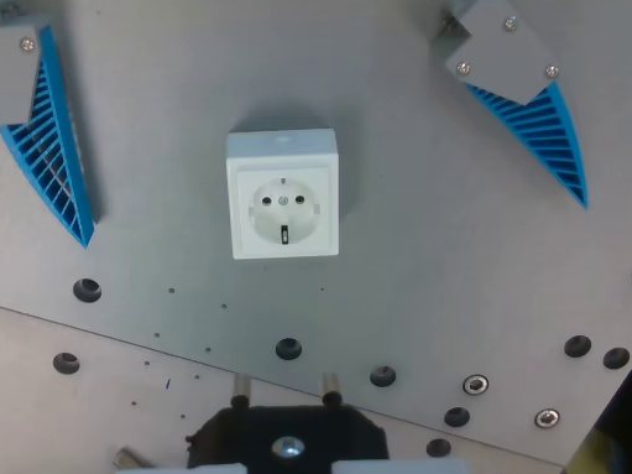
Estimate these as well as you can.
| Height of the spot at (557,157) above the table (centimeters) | 2.6 |
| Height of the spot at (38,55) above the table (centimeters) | 3.6 |
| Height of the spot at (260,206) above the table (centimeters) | 3.3 |
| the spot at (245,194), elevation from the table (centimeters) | 4.9 |
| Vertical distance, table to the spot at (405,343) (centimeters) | 0.0 |
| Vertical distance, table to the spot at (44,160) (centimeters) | 2.2 |
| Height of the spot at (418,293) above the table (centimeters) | 0.0 |
